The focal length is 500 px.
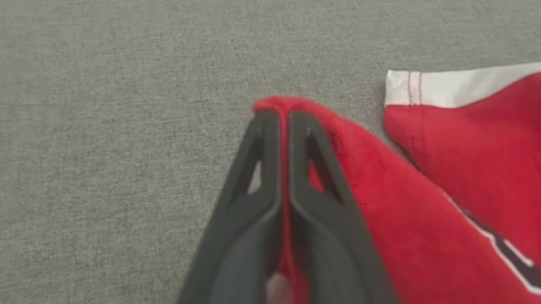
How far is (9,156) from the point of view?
0.675 ft

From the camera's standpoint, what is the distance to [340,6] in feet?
0.966

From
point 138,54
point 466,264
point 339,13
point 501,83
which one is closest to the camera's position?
point 466,264

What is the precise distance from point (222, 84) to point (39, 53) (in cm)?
9.3

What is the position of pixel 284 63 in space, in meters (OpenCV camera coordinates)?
(0.007, -0.045, 0.253)

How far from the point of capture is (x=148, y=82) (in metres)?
0.237

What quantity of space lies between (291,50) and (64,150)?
0.394ft

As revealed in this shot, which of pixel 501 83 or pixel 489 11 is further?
pixel 489 11

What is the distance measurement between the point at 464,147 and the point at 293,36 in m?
0.114

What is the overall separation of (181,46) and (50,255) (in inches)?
4.80

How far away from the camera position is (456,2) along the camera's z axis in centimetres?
30.9

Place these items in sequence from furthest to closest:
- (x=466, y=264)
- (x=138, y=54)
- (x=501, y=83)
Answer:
1. (x=138, y=54)
2. (x=501, y=83)
3. (x=466, y=264)

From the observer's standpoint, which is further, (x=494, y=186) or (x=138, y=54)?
(x=138, y=54)

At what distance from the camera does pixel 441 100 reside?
0.735ft

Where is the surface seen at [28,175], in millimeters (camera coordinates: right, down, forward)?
(-94, 9, 201)

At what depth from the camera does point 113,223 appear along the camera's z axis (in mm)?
190

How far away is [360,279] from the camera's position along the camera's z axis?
69 millimetres

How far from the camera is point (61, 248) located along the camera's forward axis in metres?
0.183

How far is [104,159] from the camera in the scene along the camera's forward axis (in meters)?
0.207

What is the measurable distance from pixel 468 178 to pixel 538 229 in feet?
0.103

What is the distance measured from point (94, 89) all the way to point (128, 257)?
0.289 feet

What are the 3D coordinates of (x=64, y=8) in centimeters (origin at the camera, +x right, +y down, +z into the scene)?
(-11.6, -8.1, 27.7)

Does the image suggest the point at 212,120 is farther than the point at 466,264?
Yes
